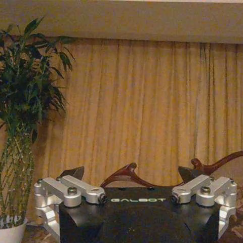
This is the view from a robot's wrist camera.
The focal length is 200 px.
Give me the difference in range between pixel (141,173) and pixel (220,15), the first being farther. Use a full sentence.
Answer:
How much farther pixel (141,173) is than pixel (220,15) from the camera: 1.6 ft.
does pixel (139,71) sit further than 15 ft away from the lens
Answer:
No.
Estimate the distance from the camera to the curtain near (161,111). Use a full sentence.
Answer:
The camera depth at the curtain near (161,111) is 7.7 ft.
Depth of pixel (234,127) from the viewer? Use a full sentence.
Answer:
The estimated depth of pixel (234,127) from the camera is 7.5 ft.
